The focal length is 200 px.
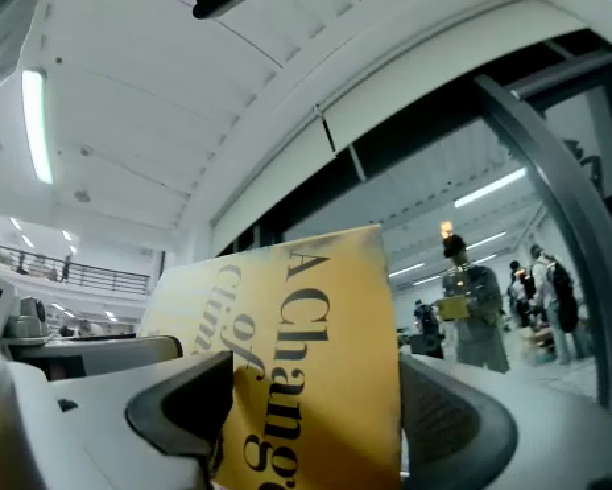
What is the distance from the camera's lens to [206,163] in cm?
185.4

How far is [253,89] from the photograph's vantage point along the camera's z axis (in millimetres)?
1297

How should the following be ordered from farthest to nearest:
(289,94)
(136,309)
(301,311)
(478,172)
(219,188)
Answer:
(136,309)
(478,172)
(219,188)
(289,94)
(301,311)

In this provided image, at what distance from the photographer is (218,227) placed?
2097mm

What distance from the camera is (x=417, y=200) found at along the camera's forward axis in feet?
9.370

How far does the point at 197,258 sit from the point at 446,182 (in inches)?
135.16

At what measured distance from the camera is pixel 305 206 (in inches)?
61.19

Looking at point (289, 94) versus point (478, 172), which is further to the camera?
point (478, 172)

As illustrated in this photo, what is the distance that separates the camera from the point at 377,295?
102 mm

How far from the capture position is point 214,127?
1.527 metres

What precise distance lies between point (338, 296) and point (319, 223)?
3.160 meters

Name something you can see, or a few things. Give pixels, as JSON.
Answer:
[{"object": "strip light", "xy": [36, 127]}]

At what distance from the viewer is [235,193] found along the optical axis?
1.834m

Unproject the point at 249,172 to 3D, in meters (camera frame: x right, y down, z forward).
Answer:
(-0.497, -0.647, 1.692)

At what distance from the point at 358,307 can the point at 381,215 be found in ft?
11.141

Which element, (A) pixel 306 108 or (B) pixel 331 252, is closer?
(B) pixel 331 252

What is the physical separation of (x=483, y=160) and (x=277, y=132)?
271.9 cm

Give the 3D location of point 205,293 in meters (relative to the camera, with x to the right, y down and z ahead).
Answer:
(-0.079, 0.037, 0.143)
